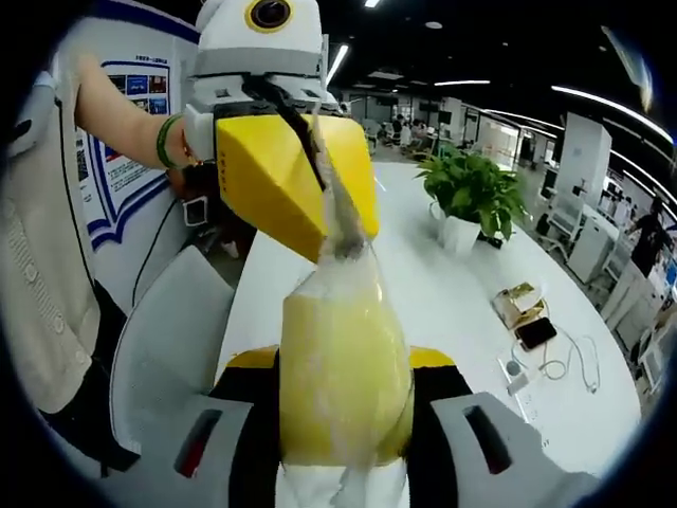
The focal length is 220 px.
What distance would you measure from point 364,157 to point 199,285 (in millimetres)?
490

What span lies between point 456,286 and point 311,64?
596 millimetres

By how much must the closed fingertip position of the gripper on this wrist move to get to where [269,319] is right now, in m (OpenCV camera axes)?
(-0.166, 0.096, 0.332)

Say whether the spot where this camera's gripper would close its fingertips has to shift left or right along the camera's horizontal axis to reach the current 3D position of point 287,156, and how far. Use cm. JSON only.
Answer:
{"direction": "left", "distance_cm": 2.4}

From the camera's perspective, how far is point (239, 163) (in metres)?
0.049

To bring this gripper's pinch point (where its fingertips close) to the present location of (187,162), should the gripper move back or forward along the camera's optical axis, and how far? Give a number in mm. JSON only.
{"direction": "forward", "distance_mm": 66}

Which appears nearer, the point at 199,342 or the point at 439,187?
the point at 199,342

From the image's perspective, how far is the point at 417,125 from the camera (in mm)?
5072

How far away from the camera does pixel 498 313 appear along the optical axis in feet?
1.483

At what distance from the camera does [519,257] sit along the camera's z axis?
652mm

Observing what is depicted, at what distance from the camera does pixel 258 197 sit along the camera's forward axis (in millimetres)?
50

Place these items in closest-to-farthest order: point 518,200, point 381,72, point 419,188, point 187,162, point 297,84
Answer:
point 297,84, point 187,162, point 518,200, point 419,188, point 381,72

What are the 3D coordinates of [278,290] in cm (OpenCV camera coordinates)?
(-15.1, 9.9, 53.5)

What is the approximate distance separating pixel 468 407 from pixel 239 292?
560 millimetres

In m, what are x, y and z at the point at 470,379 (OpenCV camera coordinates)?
(0.255, 0.252, 0.327)

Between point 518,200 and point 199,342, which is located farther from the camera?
point 518,200

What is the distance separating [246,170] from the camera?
49mm

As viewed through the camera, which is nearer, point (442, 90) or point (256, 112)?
point (256, 112)

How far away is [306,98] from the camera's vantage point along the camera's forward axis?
0.277ft

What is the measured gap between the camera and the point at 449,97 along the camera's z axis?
4299 millimetres

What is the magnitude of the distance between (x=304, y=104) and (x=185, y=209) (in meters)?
2.059

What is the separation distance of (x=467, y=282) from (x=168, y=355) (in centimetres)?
73.7

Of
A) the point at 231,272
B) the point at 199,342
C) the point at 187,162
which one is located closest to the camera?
the point at 187,162

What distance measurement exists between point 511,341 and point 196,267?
750 mm

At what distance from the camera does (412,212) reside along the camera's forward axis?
0.925m

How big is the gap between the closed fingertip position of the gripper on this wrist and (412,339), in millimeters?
350

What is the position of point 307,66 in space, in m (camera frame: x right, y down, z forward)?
(-0.020, -0.118, 0.105)
